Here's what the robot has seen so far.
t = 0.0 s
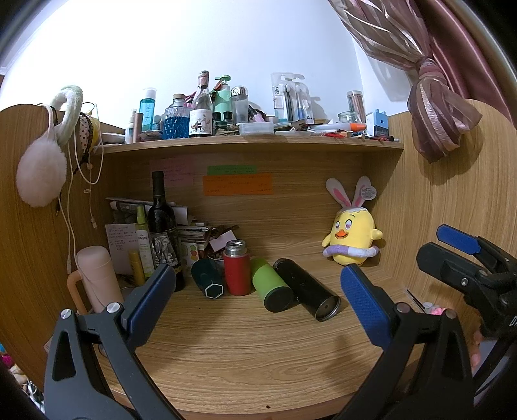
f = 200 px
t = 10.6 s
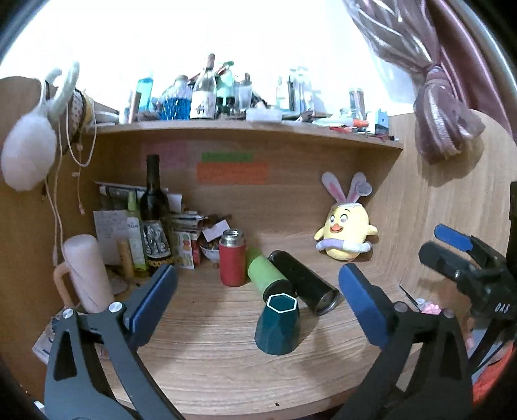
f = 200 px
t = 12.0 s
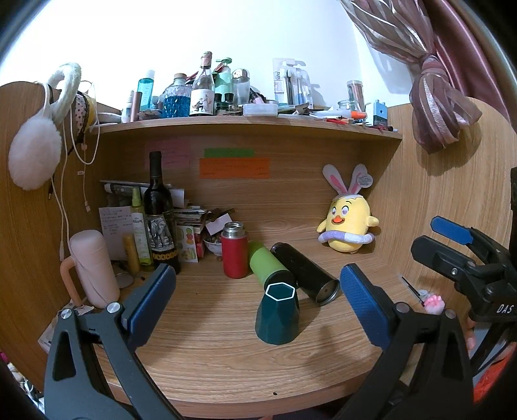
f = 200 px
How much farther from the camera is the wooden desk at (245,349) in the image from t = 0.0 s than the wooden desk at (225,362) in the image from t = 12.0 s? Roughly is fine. 0.05 meters
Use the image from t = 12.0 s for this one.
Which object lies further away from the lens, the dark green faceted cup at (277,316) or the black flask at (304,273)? the black flask
